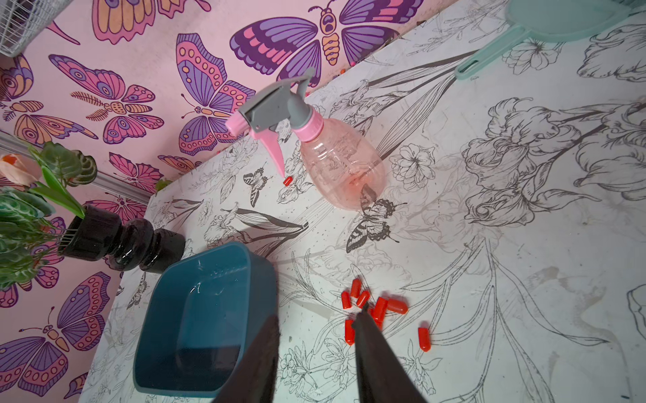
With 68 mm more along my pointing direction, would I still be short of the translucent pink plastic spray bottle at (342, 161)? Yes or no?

yes

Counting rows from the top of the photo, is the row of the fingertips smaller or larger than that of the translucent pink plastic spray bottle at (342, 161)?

larger

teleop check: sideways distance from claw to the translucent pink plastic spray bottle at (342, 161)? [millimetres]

24 right

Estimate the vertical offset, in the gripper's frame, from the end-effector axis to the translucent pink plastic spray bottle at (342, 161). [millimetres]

12 up

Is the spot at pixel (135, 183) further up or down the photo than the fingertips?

up

